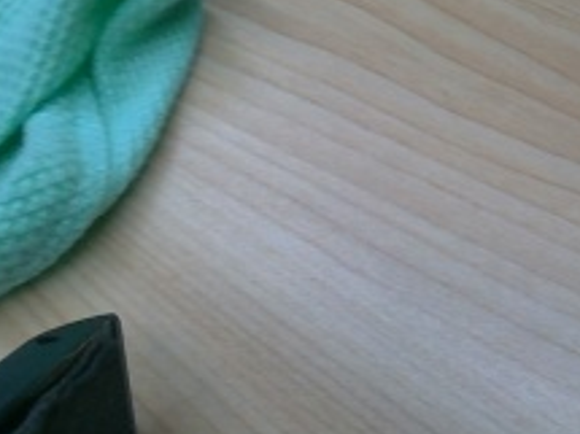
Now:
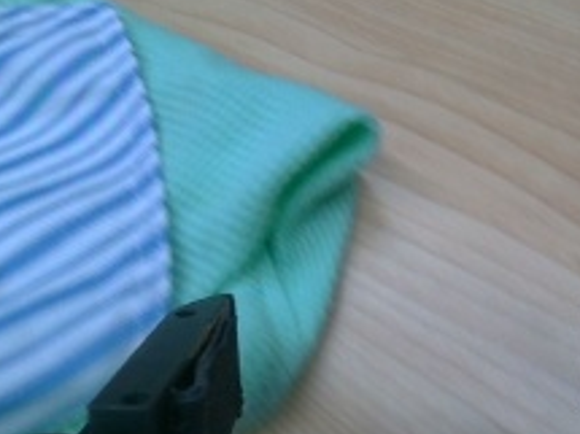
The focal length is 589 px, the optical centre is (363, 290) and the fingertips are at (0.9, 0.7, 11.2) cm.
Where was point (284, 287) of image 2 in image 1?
[105, 120]
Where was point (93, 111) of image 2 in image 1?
out of view
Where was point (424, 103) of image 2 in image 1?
out of view
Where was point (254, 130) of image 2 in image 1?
out of view
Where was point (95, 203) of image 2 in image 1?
out of view
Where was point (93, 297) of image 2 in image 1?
out of view
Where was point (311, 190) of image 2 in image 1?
[134, 7]
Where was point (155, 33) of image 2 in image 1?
out of view
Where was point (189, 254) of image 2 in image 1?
out of view
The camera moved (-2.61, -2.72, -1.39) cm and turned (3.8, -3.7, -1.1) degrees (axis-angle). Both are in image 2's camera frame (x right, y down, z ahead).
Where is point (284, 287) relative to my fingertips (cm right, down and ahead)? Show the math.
Match in image 1: (105, 120)
Lens distortion: small
With the camera's turn undone = (105, 120) rotated by (-3.8, 3.7, 1.1) degrees = (156, 161)
Parallax in x = 156 - 284 = -128 px
Pixels from centre = 156 - 363 = -207 px
Depth = (focal length * move right - pixels from centre * move ahead) / parallax = (589 * (-2.61) - (-207) * (-1.39)) / (-128) = (-1537.29 - 287.73) / (-128) = -1825.02 / (-128) = 14.3 cm
Right of the camera = (x - centre x) * depth / focal length = (284 - 363) * 14.3 / 589 = -1.9 cm
Down from the camera = (y - centre y) * depth / focal length = (287 - 290) * 14.3 / 589 = -0.1 cm
Offset = (right, down, depth) - fingertips = (-1.9, -0.1, 14.3) - (0.9, 0.7, 11.2) = (-2.8, -0.8, 3.1) cm
Between the fingers? no
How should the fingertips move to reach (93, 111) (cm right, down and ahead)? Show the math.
Match in image 1: out of view, so can't triangulate
Estimated depth: about 15.4 cm
Right of the camera = (x - centre x) * depth / focal length = (93 - 363) * 15.4 / 589 = -7.1 cm
Down from the camera = (y - centre y) * depth / focal length = (111 - 290) * 15.4 / 589 = -4.7 cm
Offset = (right, down, depth) - fingertips = (-7.1, -4.7, 15.4) - (0.9, 0.7, 11.2) = (-8.0, -5.4, 4.2) cm
Between the fingers? no
